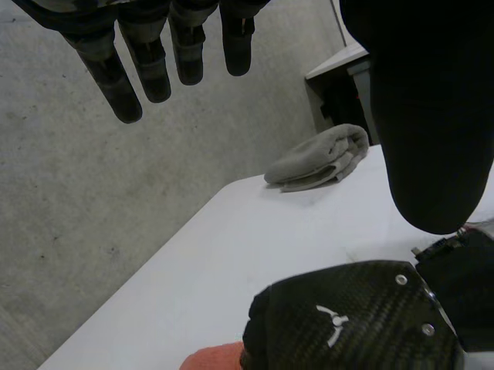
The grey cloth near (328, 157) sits 60.7 centimeters from the camera.
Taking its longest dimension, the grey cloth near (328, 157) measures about 23.0 centimeters.
